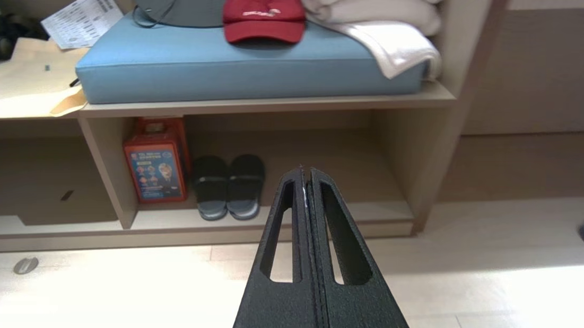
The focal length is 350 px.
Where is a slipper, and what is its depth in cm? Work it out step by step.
Position in the image: (246, 168)
Edges: (227, 185), (261, 189)
Size in the image = sqrt((261 - 227)^2 + (189 - 185)^2) = 34 px
Physical size: about 9.9 cm
Depth = focal length * physical size / size in the image = 350 * 9.9 / 34 = 101.9 cm
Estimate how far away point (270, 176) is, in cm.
109.8
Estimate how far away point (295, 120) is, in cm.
129.0
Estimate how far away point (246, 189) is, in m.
1.00
